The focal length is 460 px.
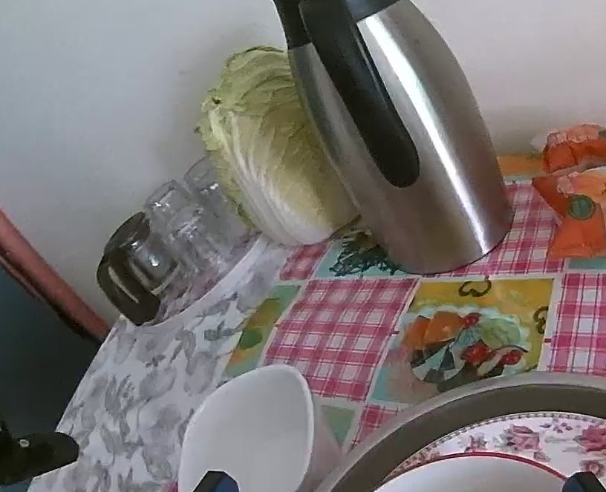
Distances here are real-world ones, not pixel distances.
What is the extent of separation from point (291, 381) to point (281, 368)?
0.011m

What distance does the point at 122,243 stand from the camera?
0.579m

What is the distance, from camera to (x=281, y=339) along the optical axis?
41.7 cm

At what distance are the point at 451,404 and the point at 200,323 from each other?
0.374 meters

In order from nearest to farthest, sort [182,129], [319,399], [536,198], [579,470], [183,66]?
[579,470]
[319,399]
[536,198]
[183,66]
[182,129]

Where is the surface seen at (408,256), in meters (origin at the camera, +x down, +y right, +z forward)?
(0.008, 0.090, 0.382)

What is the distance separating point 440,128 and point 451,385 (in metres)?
0.182

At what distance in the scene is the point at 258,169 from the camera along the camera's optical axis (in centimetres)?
42.0

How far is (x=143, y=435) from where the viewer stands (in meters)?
0.437

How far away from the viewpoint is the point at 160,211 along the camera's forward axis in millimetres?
658

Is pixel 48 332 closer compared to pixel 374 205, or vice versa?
pixel 374 205

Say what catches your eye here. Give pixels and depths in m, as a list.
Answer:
- round grey tray (554,393): 0.189 m
- glossy white bowl (258,438): 0.328 m

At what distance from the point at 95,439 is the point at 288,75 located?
462 millimetres

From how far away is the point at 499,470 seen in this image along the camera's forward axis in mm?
141

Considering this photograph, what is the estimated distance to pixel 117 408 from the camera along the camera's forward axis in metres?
0.509

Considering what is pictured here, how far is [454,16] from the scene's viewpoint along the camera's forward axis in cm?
40.8

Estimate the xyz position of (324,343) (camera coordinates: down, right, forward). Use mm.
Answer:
(82, 18, 381)
